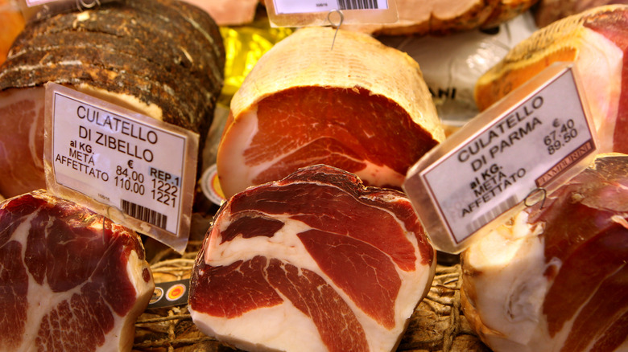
The price tag at (503, 158) sits 43 cm from the camera.
The depth of pixel (468, 227) is 44 cm.
From the viewpoint of this photo, the whole cured ham at (328, 112) is 54 cm away.
Pixel (592, 260) has a depth from the camera of 44 cm.
Pixel (134, 211) sits 49 cm from the camera.
The straight-line distance between the whole cured ham at (328, 112) and the price tag at (503, 158) is 15 cm.
